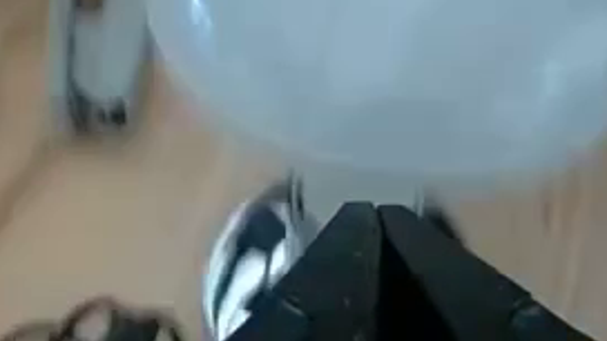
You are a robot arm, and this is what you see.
[INFO] true distance pixel column 322, row 23 to pixel column 117, row 76: 7.2 inches
[INFO] pixel column 12, row 261 depth estimate: 10.9 inches
[INFO] pixel column 226, row 50 distance from lens: 5.1 inches
[INFO] camera depth of pixel column 233, row 23: 5.2 inches
[INFO] distance pixel column 376, row 96 to pixel column 226, row 50: 1.1 inches
[INFO] pixel column 117, row 76 vs pixel column 322, row 23 closest: Pixel column 322, row 23
[INFO] pixel column 376, row 96 depth (from camera): 5.0 inches
[INFO] pixel column 181, row 190 depth: 11.6 inches
